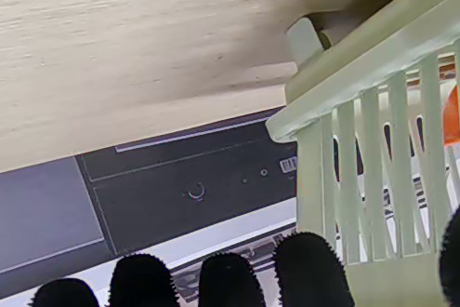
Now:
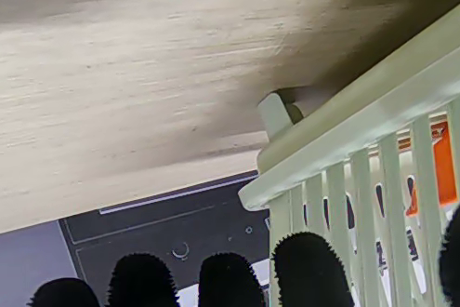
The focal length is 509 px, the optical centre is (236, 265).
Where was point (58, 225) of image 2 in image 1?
[75, 161]
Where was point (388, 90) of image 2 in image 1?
[435, 4]
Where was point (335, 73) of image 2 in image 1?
out of view
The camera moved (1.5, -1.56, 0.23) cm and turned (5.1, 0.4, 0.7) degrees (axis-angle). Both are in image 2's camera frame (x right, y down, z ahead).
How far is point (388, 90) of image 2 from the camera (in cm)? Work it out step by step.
In image 1: (435, 4)
Lens distortion: small
Without the rotation = (435, 4) rotated by (-5.1, -0.4, -0.7) degrees = (420, 57)
Disparity in y = 57 − 90 = -33 px
Pixels from centre = 57 − 265 = -208 px
Depth = (focal length × move down − pixels from centre × move ahead) ÷ disparity = (509 × (-1.56) − (-208) × 0.23) ÷ (-33) = (-794.04 − (-47.84)) ÷ (-33) = -746.2 ÷ (-33) = 22.6 cm
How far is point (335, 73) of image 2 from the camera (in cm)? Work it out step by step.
In image 1: out of view, so can't triangulate
Depth by eye ≈ 32.6 cm
